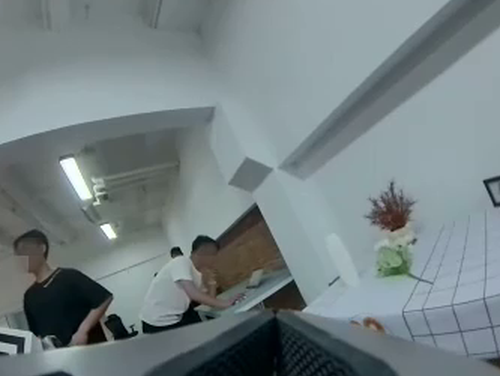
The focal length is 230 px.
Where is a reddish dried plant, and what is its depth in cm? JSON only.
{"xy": [391, 209], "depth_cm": 90.0}
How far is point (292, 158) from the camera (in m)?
1.50
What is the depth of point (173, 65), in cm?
161.9
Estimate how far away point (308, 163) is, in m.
1.54
